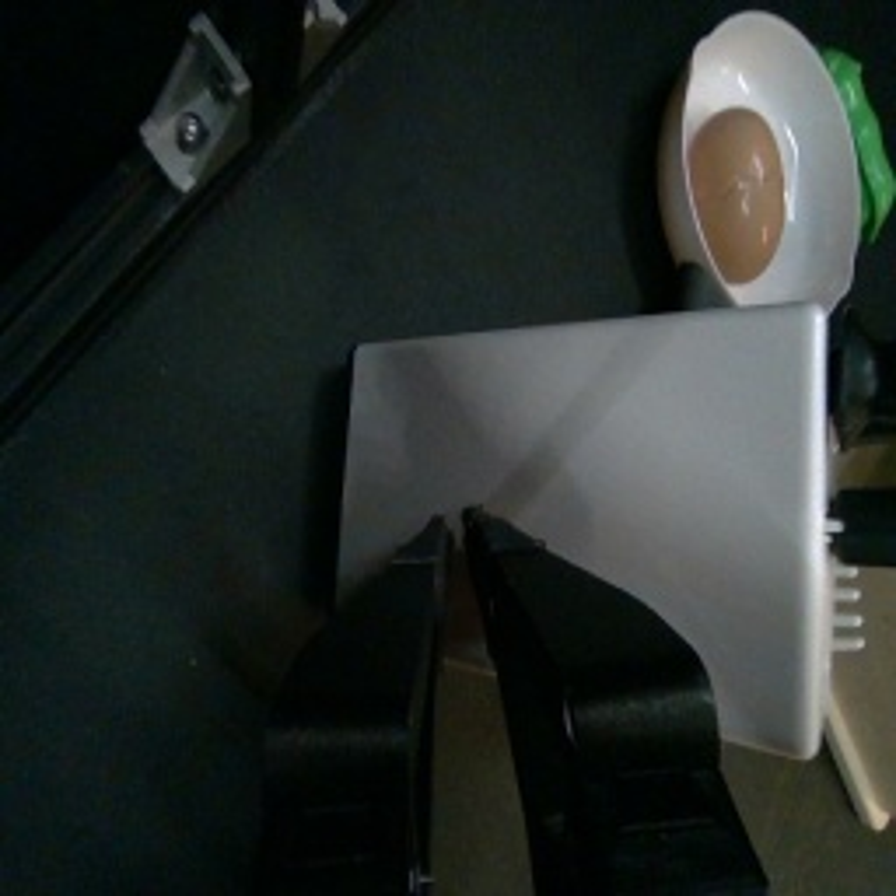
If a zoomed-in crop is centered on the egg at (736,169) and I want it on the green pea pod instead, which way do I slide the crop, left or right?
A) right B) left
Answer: A
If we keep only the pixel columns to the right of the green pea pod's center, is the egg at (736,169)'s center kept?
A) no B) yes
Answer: A
